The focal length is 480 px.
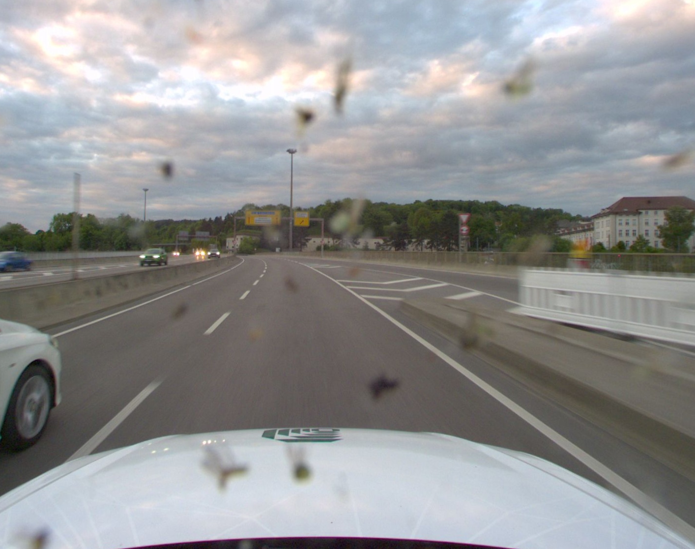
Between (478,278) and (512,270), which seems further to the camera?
(512,270)

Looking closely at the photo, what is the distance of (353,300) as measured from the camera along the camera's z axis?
14550mm

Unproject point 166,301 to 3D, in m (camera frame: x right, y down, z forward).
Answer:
(-5.60, 0.82, 14.16)

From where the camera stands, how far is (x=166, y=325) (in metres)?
9.60

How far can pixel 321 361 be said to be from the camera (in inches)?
263

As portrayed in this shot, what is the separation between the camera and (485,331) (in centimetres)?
721

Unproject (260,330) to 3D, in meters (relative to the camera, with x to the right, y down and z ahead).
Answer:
(-1.71, 1.04, 9.09)

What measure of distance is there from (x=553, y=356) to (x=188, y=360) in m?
4.60

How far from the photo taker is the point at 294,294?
1612 cm

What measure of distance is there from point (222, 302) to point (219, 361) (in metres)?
7.64

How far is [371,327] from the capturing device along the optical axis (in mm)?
9431

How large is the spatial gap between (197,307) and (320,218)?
66.1 m

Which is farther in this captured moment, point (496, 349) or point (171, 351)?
point (171, 351)

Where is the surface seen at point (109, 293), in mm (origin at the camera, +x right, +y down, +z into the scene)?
(-7368, 585, 14011)

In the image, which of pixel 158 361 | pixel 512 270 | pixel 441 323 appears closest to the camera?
pixel 158 361

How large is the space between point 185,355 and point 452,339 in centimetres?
429

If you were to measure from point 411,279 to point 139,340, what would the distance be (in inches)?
665

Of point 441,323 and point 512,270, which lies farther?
point 512,270

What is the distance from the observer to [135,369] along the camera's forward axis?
602 cm

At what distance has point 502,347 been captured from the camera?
249 inches

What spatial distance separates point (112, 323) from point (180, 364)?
4.72m

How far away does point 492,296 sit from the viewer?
1513 cm

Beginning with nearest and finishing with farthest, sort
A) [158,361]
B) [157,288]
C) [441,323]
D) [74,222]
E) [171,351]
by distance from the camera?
[158,361] < [171,351] < [441,323] < [74,222] < [157,288]
